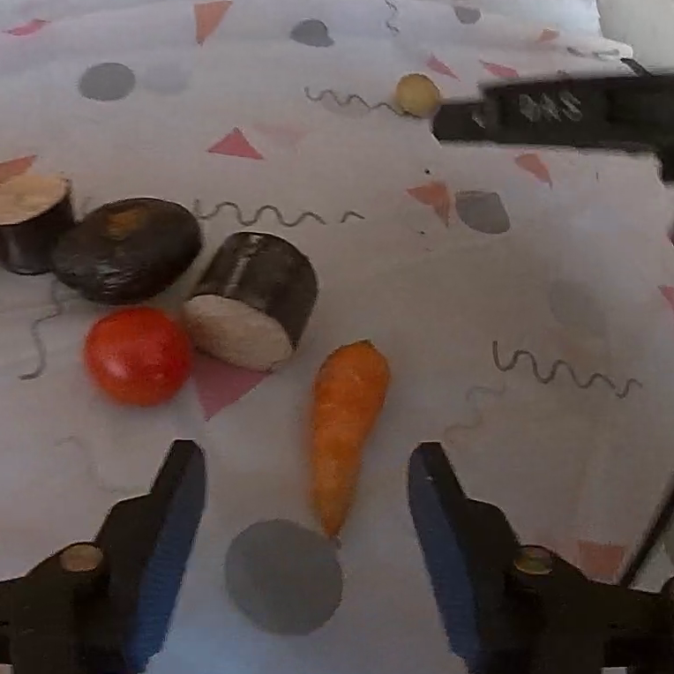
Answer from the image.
<question>What is the longest measurement of the carrot?
(1) 0.05m (2) 0.09m</question>
<answer>(1) 0.05m</answer>
<question>Estimate the carrot's real width, not how big it looks in the image. Measure in meters. A rough figure will do.</question>
<answer>0.02m.</answer>
<question>how far between the bench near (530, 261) and the tomato near (138, 355)
(1) 1.35m (2) 0.68m (3) 0.17m (4) 0.35m</question>
<answer>(3) 0.17m</answer>
<question>From where this photo was taken, how far away is the carrot?
(1) 0.09m (2) 0.24m (3) 0.14m</question>
<answer>(3) 0.14m</answer>
